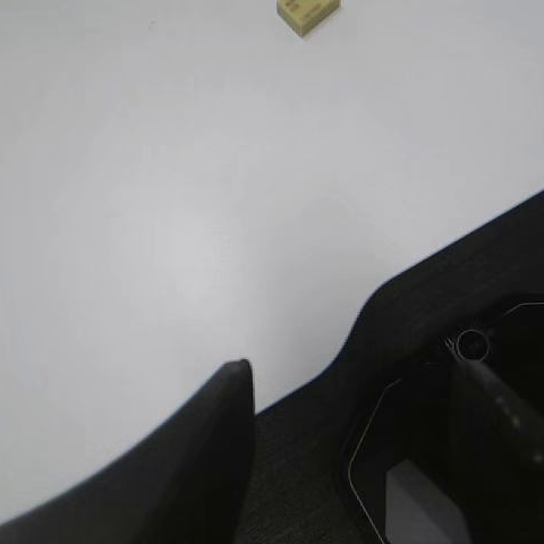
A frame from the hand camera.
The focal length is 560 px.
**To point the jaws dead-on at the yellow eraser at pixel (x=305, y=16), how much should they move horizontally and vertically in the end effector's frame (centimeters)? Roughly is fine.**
I'd say 2 cm to the left and 8 cm up.

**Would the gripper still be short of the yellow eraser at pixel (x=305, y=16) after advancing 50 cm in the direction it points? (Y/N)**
N

